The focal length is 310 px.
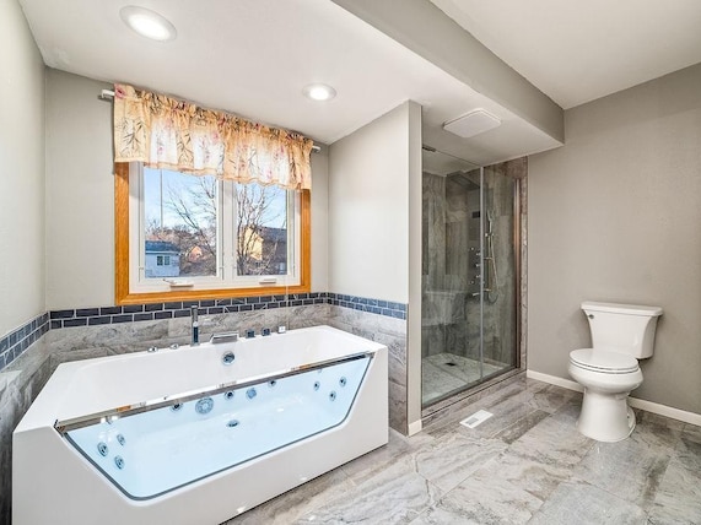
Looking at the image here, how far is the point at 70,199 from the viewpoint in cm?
187

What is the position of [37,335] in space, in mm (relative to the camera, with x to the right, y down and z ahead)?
(-1556, 365, 1625)

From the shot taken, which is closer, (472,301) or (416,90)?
(416,90)

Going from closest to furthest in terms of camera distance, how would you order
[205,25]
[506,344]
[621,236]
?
[205,25] < [621,236] < [506,344]

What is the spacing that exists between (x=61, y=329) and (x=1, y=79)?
1.28m

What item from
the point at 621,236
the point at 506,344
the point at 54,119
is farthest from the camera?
the point at 506,344

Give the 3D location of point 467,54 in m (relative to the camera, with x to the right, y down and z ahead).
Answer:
(0.69, -1.21, 1.80)

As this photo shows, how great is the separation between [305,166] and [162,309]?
4.92ft

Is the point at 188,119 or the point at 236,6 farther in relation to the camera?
the point at 188,119

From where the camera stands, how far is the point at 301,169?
8.55 feet

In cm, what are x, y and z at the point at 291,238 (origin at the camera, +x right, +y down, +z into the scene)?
(-50, -21, 274)

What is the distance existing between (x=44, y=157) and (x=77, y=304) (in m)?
0.83

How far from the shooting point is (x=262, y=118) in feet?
7.79

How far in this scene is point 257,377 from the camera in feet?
5.27

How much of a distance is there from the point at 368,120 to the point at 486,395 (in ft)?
8.08

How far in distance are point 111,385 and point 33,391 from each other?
0.31 meters

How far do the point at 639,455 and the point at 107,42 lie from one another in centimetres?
365

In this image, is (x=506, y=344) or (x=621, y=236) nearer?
(x=621, y=236)

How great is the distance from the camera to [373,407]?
1.93 meters

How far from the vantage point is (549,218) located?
2.86 meters

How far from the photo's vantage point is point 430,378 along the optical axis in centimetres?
274

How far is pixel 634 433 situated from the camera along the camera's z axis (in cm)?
199

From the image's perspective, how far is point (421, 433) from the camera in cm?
210
